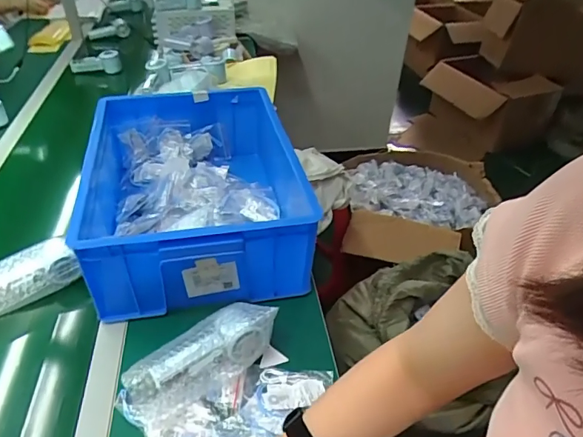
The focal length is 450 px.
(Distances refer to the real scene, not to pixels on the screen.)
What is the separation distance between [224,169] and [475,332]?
704 millimetres

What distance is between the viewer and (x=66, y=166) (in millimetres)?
1413

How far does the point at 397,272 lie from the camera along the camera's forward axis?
3.720 feet

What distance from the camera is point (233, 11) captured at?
1.38 metres

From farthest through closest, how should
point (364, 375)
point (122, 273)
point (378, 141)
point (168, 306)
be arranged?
point (378, 141), point (168, 306), point (122, 273), point (364, 375)

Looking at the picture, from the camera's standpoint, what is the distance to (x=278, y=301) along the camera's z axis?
28.13 inches

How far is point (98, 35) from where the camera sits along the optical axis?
5.274ft

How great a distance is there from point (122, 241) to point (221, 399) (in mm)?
238

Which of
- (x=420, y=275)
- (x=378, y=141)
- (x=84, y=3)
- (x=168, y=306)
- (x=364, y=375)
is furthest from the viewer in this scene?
(x=378, y=141)

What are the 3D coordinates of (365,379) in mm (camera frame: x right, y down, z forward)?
(66, 144, 407)

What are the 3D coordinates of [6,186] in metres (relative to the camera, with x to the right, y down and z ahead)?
(-0.830, -0.094, 1.265)

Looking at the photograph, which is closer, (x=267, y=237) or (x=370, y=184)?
(x=267, y=237)

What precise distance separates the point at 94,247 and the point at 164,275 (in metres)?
0.11

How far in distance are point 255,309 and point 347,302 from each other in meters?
0.59

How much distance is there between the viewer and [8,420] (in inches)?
21.45

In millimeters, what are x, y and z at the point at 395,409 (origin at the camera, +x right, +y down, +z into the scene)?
(91, 167, 401)

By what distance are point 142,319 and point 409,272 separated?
69.5cm

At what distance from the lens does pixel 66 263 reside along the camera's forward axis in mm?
700

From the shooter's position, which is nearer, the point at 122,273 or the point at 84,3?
the point at 122,273

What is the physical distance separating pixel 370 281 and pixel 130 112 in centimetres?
72.6

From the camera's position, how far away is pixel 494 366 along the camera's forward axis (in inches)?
13.61

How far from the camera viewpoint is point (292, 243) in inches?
25.45

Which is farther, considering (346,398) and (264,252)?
(264,252)
